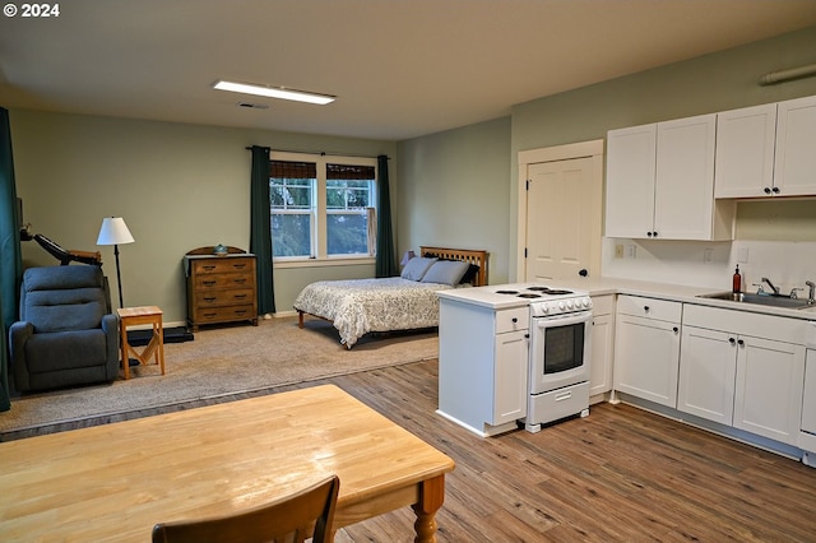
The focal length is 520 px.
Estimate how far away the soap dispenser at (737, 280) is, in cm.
359.0
